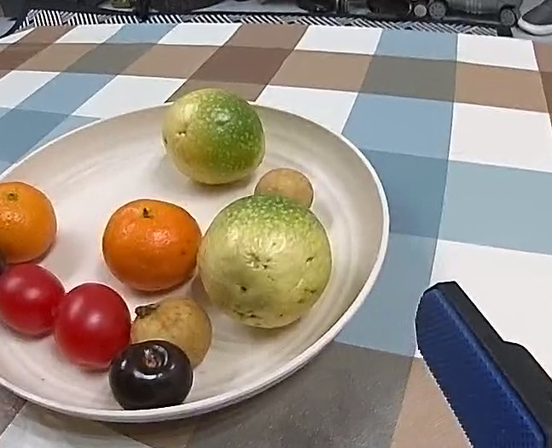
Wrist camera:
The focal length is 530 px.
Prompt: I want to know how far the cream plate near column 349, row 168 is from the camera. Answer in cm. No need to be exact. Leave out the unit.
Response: 26

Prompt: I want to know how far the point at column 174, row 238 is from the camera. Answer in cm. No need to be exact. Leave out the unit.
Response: 22

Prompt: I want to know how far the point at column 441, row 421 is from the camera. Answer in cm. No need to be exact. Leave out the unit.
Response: 18

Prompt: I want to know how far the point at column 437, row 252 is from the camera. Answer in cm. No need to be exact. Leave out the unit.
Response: 24

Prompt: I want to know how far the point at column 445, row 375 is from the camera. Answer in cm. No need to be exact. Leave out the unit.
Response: 10

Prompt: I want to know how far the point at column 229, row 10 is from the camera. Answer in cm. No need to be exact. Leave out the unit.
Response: 189

